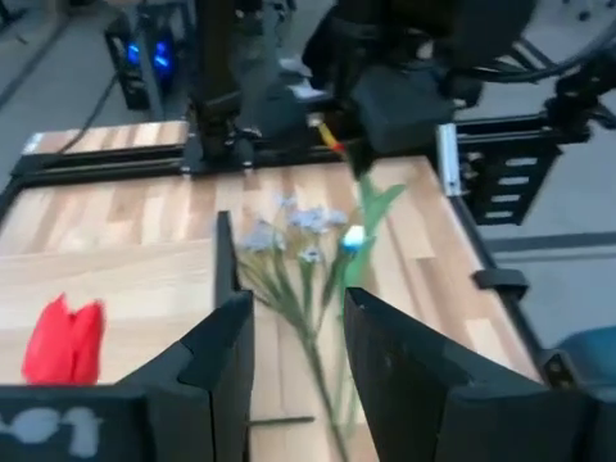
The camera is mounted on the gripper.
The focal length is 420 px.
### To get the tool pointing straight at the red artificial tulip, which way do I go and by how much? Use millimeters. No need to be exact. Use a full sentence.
To line the gripper up with the red artificial tulip, it should move 102 millimeters left and 63 millimeters down.

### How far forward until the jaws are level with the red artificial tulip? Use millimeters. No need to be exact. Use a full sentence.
Moving straight along its axis, the tool tip reaches the level of the red artificial tulip after 58 millimeters.

